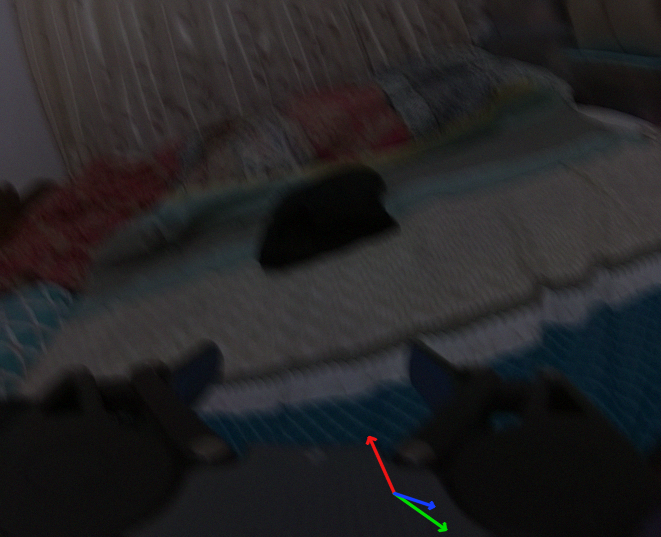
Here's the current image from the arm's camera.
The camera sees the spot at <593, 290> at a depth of 23.5 cm.
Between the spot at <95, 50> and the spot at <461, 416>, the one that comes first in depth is the spot at <461, 416>.
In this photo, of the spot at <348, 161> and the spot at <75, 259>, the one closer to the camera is the spot at <348, 161>.
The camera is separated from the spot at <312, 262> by 50.0 cm.
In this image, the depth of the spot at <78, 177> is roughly 104.6 cm.
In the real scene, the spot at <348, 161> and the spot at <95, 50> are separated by 131.8 cm, point to point.
